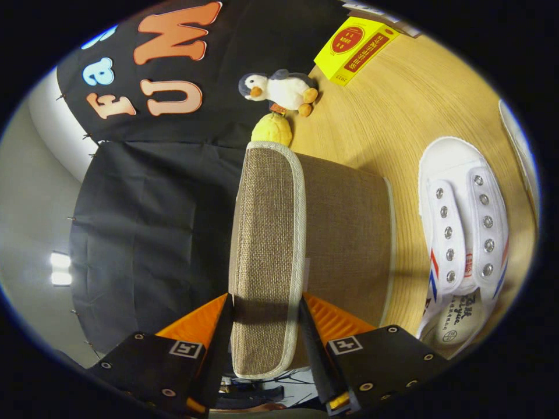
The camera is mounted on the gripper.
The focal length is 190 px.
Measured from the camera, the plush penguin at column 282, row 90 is 40.5 cm away.
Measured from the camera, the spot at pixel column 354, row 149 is 29.9 cm away.
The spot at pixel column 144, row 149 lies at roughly 96.3 cm from the camera.
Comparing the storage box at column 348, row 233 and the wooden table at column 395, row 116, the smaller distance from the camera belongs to the storage box.
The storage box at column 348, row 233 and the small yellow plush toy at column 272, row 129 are 46.0 cm apart.
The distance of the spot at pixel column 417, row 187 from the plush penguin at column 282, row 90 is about 42.1 cm.
